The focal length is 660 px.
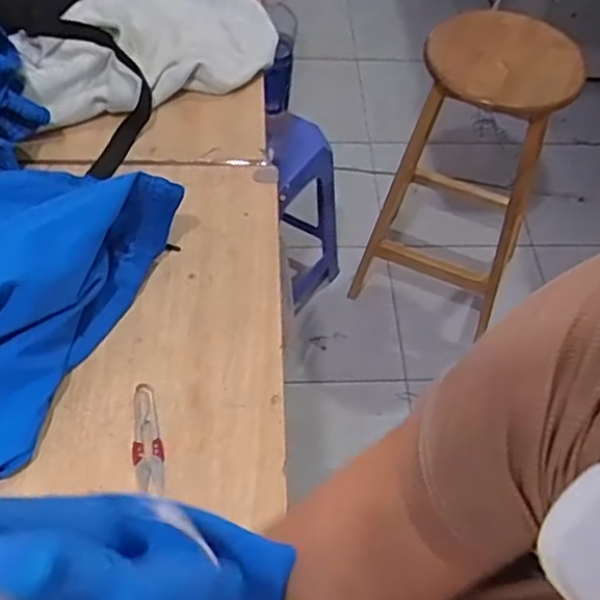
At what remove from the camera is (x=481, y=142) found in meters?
1.880

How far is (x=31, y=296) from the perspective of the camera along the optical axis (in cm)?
55.9

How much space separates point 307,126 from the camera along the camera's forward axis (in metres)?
1.280

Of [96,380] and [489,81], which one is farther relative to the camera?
[489,81]

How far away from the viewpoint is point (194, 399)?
60.4 centimetres

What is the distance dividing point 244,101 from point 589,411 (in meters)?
0.692

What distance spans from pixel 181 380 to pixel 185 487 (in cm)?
10.4

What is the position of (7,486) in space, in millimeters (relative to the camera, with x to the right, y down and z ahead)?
(-245, 156, 552)

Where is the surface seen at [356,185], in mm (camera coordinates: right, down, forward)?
(156, -317, 1844)

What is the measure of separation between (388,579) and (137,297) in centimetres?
46.1

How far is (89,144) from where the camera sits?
780 mm

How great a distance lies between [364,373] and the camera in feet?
5.160

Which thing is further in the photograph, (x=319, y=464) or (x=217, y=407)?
(x=319, y=464)

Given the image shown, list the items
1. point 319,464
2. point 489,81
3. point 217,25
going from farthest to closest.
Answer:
point 319,464, point 489,81, point 217,25

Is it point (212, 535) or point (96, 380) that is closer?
point (212, 535)

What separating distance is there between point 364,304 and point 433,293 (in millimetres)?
173

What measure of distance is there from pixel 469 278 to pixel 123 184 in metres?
1.024

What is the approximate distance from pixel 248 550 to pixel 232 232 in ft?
1.517

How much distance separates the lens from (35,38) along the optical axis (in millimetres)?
811

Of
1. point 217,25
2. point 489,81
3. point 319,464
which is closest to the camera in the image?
point 217,25

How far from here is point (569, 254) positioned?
173.8cm

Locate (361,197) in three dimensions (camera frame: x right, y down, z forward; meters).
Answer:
(0.171, -0.287, 1.856)

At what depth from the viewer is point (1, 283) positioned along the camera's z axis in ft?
1.773
